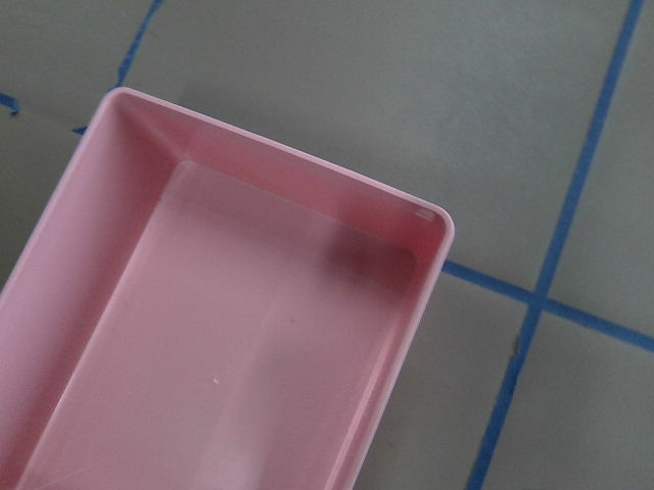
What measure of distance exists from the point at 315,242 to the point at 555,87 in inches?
9.29

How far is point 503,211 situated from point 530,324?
0.09m

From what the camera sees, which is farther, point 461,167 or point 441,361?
point 461,167

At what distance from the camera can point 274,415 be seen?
1.187 ft

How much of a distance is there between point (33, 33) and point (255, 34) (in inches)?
8.84

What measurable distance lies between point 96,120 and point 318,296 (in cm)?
20.1

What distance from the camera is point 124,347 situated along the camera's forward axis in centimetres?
38.4

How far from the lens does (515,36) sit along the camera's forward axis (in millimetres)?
402

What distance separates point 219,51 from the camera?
0.43 meters

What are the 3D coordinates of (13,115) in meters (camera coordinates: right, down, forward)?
(-0.296, -0.120, 0.443)

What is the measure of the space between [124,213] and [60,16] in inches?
9.42

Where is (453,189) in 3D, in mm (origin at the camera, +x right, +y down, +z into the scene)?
(101, -44, 383)

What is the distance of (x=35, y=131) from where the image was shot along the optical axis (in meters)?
0.44

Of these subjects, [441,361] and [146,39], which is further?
[146,39]

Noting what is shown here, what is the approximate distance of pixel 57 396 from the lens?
37.7 cm

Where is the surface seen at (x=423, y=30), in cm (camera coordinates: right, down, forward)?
(8.3, -18.7, 41.3)

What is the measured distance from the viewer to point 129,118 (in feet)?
1.09

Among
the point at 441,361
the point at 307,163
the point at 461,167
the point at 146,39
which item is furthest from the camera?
the point at 146,39

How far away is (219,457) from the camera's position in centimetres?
36.0

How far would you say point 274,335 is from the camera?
14.73 inches

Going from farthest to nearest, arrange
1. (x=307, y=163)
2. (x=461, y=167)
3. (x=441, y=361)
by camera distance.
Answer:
(x=461, y=167), (x=441, y=361), (x=307, y=163)

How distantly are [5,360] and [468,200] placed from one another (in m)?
0.35

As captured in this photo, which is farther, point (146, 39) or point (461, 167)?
point (146, 39)
